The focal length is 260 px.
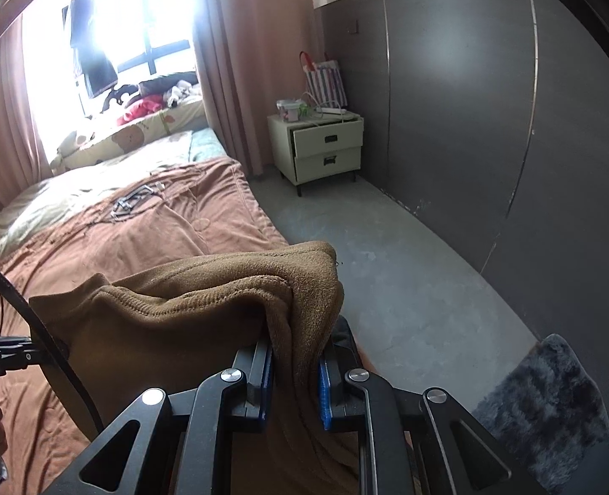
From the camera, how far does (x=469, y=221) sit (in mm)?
1193

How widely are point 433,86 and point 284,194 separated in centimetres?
114.4

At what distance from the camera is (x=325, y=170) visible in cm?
166.4

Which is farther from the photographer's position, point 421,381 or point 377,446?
point 421,381

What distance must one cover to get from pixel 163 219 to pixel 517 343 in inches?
50.33

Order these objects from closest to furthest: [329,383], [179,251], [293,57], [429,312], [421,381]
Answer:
1. [329,383]
2. [179,251]
3. [421,381]
4. [429,312]
5. [293,57]

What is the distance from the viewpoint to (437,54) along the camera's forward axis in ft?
3.01

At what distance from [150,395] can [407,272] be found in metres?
1.22

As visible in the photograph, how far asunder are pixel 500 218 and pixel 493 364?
2.160 ft

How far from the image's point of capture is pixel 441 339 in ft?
2.92

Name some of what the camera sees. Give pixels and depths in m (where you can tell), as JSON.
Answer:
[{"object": "hanger", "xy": [134, 201]}, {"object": "dark panelled wall", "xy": [487, 123], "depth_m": 0.879}, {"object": "grey shaggy rug", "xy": [546, 410]}, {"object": "white nightstand", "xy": [323, 149], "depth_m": 1.561}, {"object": "brown garment", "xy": [197, 326]}]

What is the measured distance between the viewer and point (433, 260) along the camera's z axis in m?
1.22

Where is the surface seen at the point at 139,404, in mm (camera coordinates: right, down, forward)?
(-53, 50, 63)

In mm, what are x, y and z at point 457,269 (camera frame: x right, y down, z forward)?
(751, 101, 1159)

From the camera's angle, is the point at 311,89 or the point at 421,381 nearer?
the point at 421,381

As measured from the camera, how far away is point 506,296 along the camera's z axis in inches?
42.01

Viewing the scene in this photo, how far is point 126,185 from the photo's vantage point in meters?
0.62

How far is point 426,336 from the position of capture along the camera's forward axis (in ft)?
2.98
